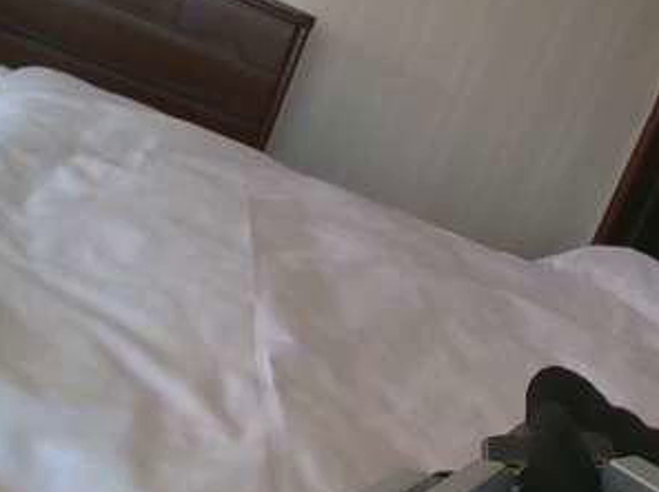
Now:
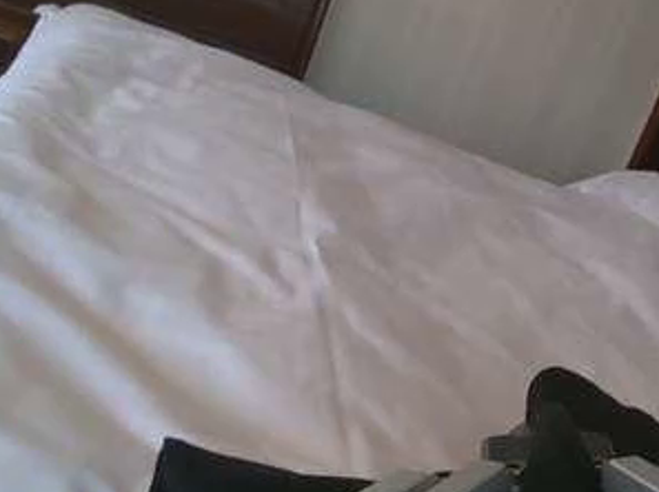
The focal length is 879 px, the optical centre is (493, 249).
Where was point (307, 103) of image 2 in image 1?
[269, 178]
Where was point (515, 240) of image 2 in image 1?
[489, 338]
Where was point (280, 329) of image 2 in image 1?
[220, 487]
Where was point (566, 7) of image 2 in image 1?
[537, 71]
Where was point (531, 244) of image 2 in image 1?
[506, 342]
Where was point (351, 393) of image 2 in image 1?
out of view
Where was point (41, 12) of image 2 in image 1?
out of view
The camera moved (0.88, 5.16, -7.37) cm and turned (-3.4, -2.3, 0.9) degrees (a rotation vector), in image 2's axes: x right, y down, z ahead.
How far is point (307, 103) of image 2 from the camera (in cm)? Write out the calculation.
Same point in image 1: (269, 178)
Lens distortion: small
Corrected for the turn = (269, 178) rotated by (3.4, 2.3, -0.9) degrees = (303, 129)
Parallax in y = 129 - 103 = 26 px
Pixels from centre = 129 - 249 = -120 px
Depth = (focal length * move down - pixels from centre * move ahead) / parallax = (879 * 5.16 - (-120) * (-7.37)) / 26 = (4535.64 - 884.4) / 26 = 3651.24 / 26 = 140.4 cm
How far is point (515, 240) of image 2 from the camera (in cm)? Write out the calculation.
Same point in image 1: (489, 338)
Lens distortion: small
Corrected for the turn = (489, 338) rotated by (3.4, 2.3, -0.9) degrees = (525, 285)
Parallax in y = 285 - 240 = 45 px
Pixels from centre = 285 - 249 = 36 px
Depth = (focal length * move down - pixels from centre * move ahead) / parallax = (879 * 5.16 - 36 * (-7.37)) / 45 = (4535.64 - (-265.32)) / 45 = 4800.96 / 45 = 106.7 cm
